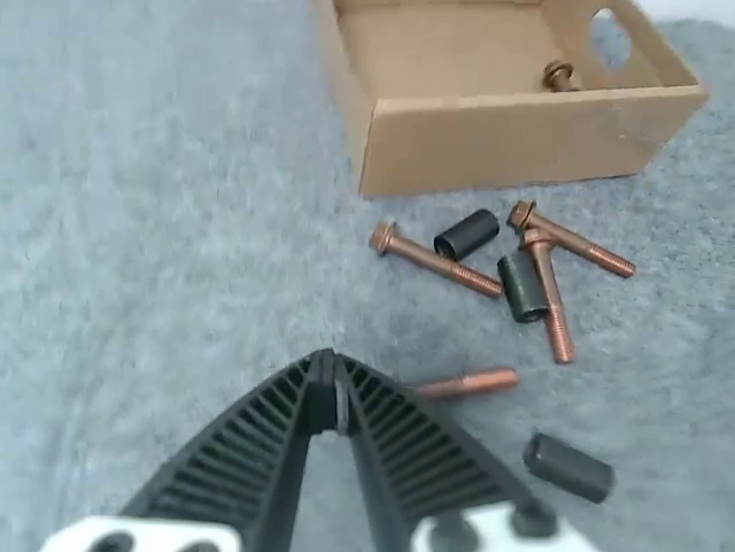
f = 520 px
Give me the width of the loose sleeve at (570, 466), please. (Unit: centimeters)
1.8cm

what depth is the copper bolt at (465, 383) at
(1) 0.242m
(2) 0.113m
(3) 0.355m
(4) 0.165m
(1)

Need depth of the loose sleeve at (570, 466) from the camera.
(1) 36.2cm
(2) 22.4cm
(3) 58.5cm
(2)

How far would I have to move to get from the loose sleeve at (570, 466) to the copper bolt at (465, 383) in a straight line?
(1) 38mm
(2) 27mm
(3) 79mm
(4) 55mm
(4)

